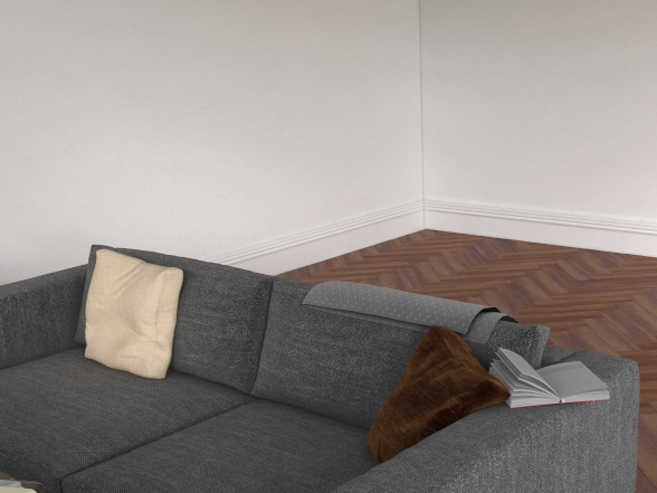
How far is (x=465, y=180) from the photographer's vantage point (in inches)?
306

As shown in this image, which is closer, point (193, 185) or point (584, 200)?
point (193, 185)

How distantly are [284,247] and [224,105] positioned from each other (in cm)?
111

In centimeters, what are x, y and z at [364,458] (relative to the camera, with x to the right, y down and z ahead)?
(11, 65, 300)

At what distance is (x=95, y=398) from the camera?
11.8 ft

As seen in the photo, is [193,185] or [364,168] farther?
[364,168]

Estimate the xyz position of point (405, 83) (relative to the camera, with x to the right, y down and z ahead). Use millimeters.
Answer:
(592, -1258, 7735)

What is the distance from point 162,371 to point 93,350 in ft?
1.22

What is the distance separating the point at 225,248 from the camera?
6.50m

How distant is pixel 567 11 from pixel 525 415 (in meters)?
4.96

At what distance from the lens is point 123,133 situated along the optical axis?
579cm

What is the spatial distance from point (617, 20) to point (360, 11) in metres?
1.79

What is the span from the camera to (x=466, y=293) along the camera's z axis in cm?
616

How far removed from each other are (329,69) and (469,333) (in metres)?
4.34

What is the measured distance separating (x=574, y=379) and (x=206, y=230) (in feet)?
12.9

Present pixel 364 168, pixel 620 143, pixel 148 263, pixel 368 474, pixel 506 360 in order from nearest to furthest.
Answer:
pixel 368 474, pixel 506 360, pixel 148 263, pixel 620 143, pixel 364 168

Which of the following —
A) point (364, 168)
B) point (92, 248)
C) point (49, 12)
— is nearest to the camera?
point (92, 248)

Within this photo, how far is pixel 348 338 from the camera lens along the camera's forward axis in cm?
330

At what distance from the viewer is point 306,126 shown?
22.8 feet

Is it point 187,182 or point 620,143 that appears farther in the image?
point 620,143

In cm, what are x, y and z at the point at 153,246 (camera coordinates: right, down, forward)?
(-107, 0, 604)

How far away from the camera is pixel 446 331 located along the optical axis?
2.99m

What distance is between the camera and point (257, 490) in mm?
2807
